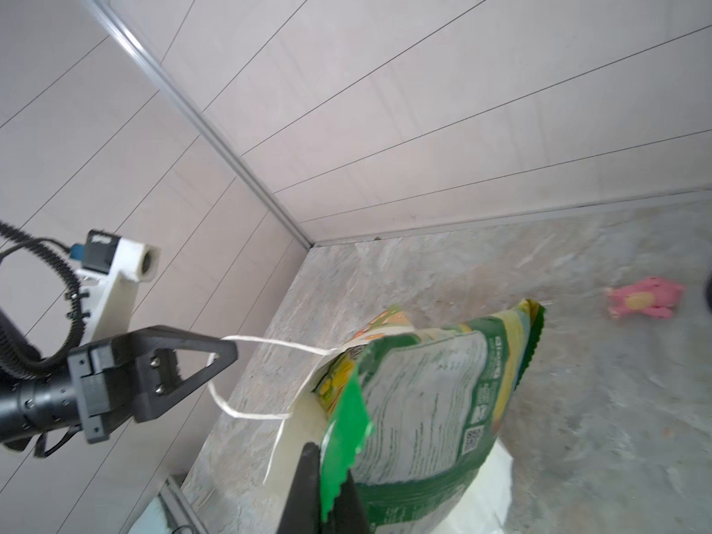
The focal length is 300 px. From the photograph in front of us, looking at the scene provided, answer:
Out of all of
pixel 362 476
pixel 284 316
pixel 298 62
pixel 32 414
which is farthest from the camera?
pixel 284 316

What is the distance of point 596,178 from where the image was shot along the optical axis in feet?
1.732

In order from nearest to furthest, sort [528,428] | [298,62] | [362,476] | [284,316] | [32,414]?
[362,476] → [32,414] → [528,428] → [298,62] → [284,316]

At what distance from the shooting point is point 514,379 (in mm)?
147

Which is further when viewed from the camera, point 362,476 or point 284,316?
point 284,316

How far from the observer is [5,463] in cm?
48.3

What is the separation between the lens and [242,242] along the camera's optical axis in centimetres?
85.2

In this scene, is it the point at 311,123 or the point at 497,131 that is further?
the point at 311,123

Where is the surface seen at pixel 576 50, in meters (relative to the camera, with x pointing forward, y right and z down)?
(0.421, 0.266, -0.248)

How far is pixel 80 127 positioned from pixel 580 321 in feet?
3.179

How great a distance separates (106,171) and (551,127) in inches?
33.74

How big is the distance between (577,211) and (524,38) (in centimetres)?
26.8

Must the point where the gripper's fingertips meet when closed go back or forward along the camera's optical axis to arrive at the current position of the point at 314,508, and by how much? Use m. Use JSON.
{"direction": "back", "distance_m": 0.027}

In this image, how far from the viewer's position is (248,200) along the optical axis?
33.96 inches

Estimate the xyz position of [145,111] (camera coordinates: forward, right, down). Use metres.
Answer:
(0.680, -0.505, -0.346)

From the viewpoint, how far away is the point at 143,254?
0.241 metres

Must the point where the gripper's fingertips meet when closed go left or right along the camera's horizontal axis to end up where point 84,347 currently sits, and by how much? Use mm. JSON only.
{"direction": "left", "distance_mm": 193}

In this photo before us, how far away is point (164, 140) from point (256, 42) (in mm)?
336

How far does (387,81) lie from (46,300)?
768 millimetres

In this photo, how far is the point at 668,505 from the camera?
11.93 inches

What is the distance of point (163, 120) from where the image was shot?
70.7 centimetres

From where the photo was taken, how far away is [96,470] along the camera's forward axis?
0.588 metres

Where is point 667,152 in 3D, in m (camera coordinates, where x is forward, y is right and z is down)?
(0.470, 0.415, -0.143)

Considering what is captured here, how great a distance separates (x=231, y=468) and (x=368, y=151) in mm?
701

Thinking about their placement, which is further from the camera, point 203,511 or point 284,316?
point 284,316

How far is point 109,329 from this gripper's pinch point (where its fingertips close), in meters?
0.244

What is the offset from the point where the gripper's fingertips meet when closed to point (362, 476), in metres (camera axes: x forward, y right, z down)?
(0.002, 0.014, 0.006)
